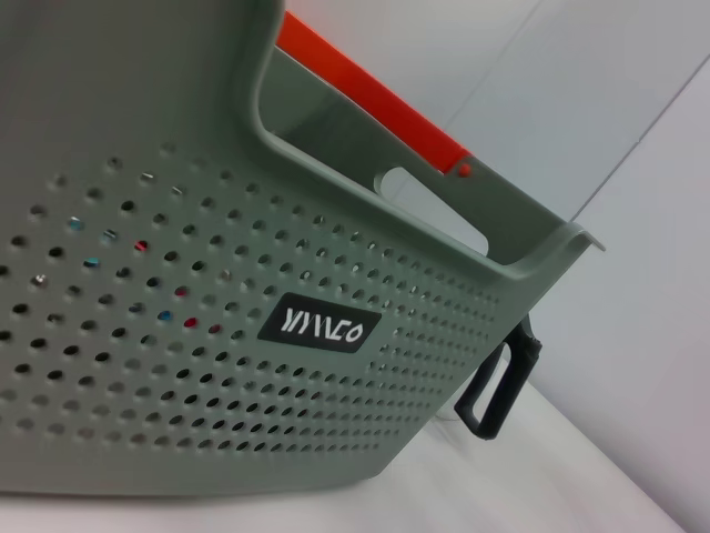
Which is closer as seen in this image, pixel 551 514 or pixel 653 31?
pixel 551 514

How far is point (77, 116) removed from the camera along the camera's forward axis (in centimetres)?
16.2

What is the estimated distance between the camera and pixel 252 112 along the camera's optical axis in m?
0.179

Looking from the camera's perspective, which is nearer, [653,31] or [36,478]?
[36,478]

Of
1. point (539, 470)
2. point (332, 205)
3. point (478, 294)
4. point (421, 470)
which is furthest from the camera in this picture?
point (539, 470)

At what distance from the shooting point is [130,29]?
15.6cm

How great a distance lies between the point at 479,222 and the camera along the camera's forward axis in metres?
0.439

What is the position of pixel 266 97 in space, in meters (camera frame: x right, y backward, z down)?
(-0.057, -0.479, -0.123)

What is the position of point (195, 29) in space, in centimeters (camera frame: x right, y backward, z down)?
(-3.6, -16.3, -5.8)

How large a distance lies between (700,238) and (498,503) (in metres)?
0.522

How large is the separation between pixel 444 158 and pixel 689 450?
0.589 m

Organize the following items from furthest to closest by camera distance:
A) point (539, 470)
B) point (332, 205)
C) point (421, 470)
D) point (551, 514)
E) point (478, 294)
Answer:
point (539, 470)
point (551, 514)
point (421, 470)
point (478, 294)
point (332, 205)

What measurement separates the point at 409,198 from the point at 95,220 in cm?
51.5

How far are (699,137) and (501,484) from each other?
0.569 m

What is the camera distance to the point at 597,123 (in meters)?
0.806

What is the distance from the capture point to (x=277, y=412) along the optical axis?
279 millimetres

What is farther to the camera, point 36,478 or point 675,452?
point 675,452

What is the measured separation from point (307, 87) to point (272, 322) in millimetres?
289

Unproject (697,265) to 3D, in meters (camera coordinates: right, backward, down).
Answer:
(0.437, -0.853, -0.006)

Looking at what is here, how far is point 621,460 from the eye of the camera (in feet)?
2.882

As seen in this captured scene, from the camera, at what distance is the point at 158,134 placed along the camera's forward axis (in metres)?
0.176

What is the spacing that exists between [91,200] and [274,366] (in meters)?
0.106

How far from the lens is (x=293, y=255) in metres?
0.228
